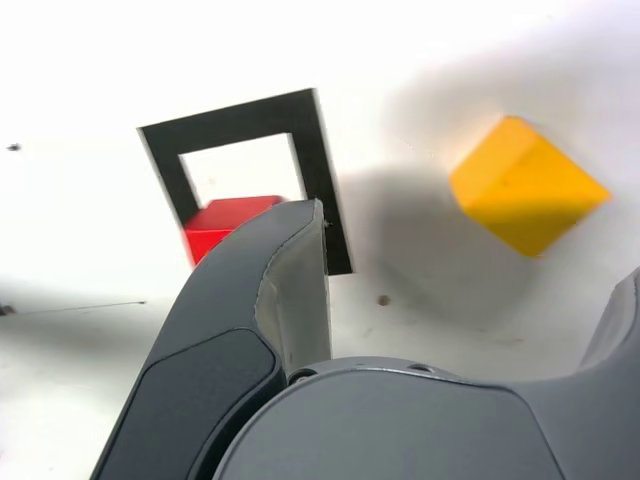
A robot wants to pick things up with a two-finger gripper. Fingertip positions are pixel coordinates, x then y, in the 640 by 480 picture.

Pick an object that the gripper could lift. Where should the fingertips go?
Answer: [[471, 233], [569, 113]]

